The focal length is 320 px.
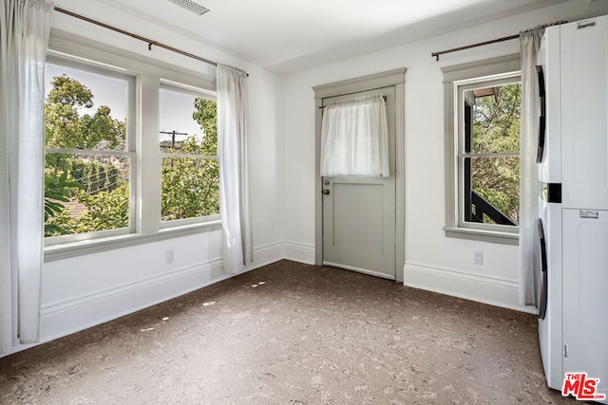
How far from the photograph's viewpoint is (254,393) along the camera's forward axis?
172cm

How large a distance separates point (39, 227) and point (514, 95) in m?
3.97

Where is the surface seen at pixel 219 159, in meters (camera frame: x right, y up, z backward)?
(-0.91, 0.46, -3.42)

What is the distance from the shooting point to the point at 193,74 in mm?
3262

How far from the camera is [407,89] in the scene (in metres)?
3.37

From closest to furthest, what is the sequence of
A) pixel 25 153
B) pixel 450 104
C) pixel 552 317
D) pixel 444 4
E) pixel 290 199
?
pixel 552 317, pixel 25 153, pixel 444 4, pixel 450 104, pixel 290 199

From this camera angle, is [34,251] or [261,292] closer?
[34,251]

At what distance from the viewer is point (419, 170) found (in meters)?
3.34

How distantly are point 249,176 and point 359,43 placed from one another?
1915mm

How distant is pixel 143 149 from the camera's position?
9.54 ft

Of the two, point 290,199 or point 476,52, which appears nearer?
point 476,52

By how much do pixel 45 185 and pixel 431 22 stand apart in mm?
3513

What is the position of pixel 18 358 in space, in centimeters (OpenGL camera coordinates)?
(-186, -102, -206)

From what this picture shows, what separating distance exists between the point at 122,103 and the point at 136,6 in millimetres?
805

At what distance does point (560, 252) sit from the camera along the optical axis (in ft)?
5.49

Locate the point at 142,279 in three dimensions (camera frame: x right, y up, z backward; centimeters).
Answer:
(-148, -70, -289)

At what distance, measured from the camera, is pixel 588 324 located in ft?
5.33

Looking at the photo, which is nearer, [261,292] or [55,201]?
[55,201]

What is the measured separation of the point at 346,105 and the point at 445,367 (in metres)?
2.86

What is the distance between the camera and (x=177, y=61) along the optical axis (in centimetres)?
312

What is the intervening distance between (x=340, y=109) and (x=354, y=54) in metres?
0.63

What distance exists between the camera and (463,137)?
124 inches

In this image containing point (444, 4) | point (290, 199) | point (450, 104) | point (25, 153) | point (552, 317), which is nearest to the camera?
point (552, 317)
